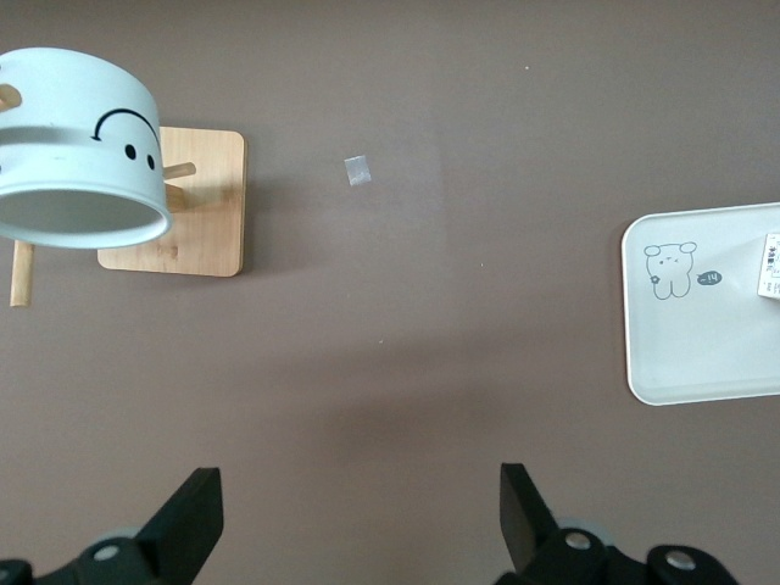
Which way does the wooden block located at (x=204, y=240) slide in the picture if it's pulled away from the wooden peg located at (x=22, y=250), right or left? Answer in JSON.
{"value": "right"}
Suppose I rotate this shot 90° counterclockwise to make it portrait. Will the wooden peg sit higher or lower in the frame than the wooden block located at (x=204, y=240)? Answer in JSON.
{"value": "lower"}
